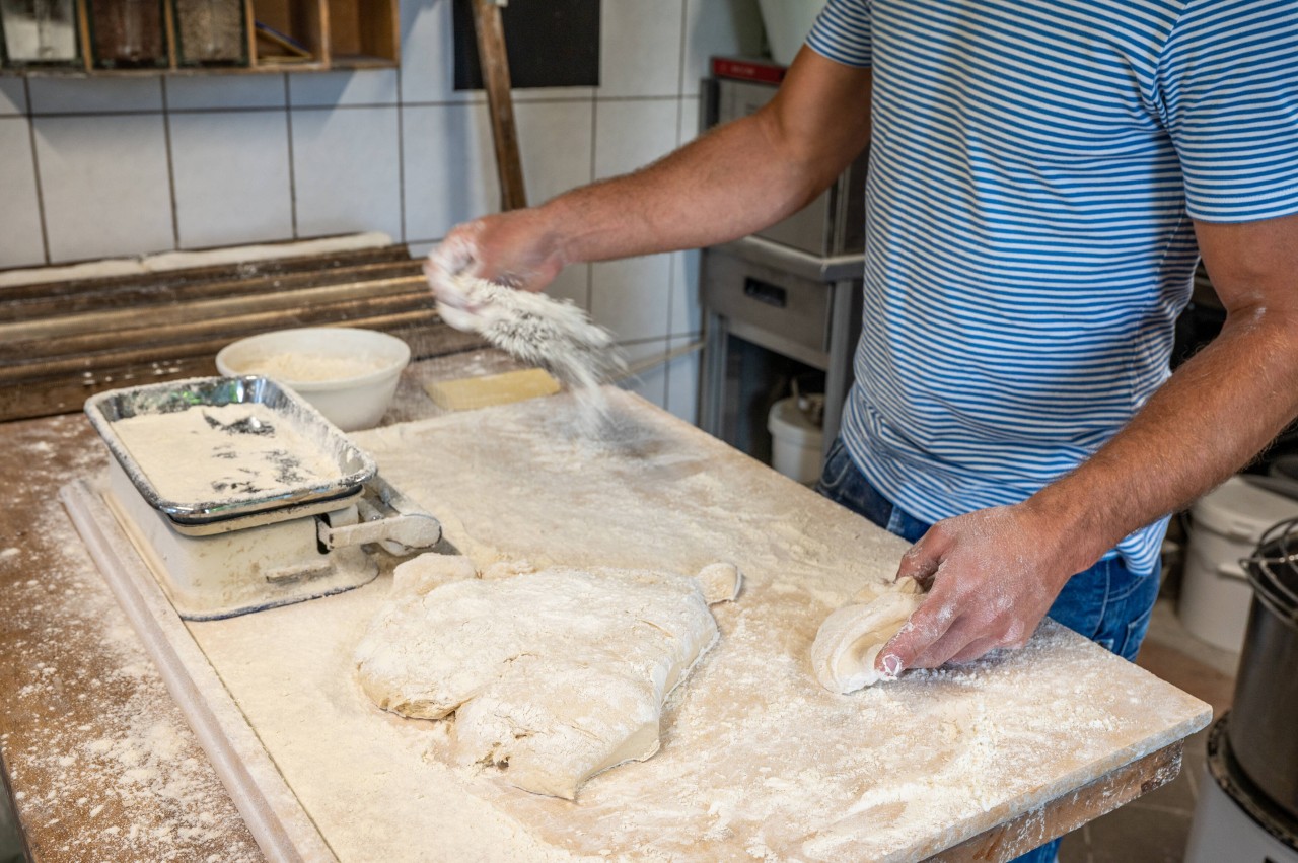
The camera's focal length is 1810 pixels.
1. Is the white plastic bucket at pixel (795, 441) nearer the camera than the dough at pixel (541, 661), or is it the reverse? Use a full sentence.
When the white plastic bucket at pixel (795, 441) and the dough at pixel (541, 661) are compared by distance to the camera, the closer is the dough.
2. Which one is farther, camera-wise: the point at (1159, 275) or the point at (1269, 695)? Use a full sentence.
Of the two, the point at (1159, 275) and the point at (1269, 695), the farther is the point at (1269, 695).
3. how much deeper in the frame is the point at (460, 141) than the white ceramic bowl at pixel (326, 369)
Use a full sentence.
The distance from the camera to the point at (460, 141) minus the distance to the white ceramic bowl at pixel (326, 369) comes out to 0.73 meters.
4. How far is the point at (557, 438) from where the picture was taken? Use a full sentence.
The point at (557, 438) appears at a camera distance of 2.33 meters.
